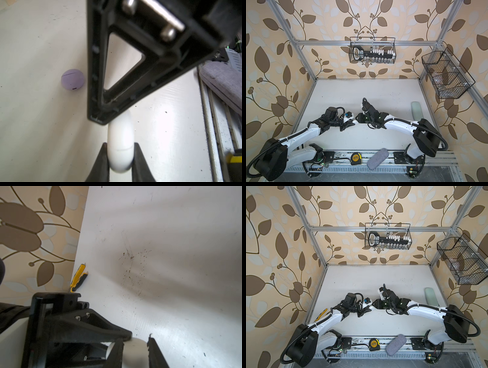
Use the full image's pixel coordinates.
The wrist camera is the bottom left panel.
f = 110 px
To center the gripper on the yellow-black knife at pixel (78,278), go left or right?
1: right 2: left
Answer:
2
How far should the end effector advance along its axis to be level with the yellow-black knife at pixel (78,278)?
1: 347 mm 2: 569 mm
Answer:
1
